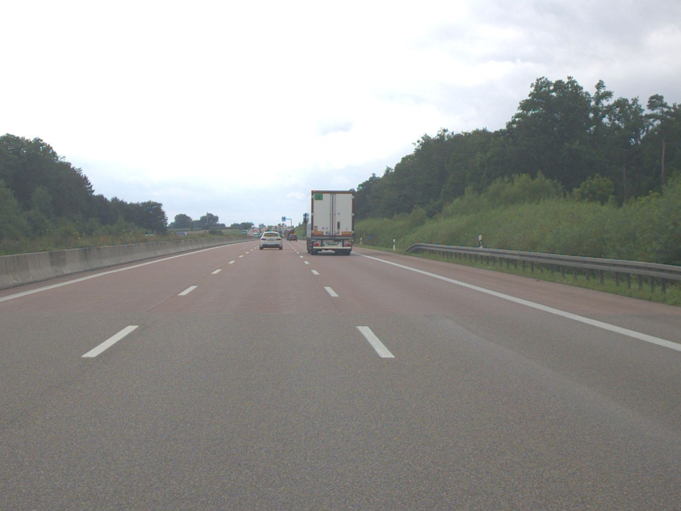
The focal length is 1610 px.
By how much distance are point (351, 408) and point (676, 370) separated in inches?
190

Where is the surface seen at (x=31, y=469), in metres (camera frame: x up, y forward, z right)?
(-1.36, 10.28, -1.97)

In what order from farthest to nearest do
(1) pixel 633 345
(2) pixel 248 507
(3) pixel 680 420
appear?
(1) pixel 633 345, (3) pixel 680 420, (2) pixel 248 507

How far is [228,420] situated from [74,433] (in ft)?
4.62

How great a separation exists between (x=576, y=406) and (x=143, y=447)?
4.52 metres

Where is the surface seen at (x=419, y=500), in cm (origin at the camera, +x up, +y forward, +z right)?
(-138, 919, 45)

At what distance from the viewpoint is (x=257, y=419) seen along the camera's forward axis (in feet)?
42.7

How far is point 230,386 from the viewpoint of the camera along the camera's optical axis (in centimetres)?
1563

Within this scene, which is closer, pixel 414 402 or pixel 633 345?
pixel 414 402

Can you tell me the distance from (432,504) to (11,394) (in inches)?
261

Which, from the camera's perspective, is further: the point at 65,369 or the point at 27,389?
the point at 65,369

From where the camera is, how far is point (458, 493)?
31.1 ft

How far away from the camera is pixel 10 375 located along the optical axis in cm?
1647

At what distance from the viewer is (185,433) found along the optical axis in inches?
474

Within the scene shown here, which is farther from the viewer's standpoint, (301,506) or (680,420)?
(680,420)

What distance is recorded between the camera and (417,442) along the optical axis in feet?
38.4

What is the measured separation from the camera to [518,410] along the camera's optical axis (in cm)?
1369

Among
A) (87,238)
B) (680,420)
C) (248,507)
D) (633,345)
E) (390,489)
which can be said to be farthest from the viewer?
(87,238)

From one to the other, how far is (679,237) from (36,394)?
35.0 meters

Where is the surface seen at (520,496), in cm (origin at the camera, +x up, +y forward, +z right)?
(-139, 943, 105)

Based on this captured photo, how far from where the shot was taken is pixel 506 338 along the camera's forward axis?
74.4ft

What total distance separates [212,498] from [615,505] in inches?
89.7

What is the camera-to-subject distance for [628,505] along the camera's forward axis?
357 inches
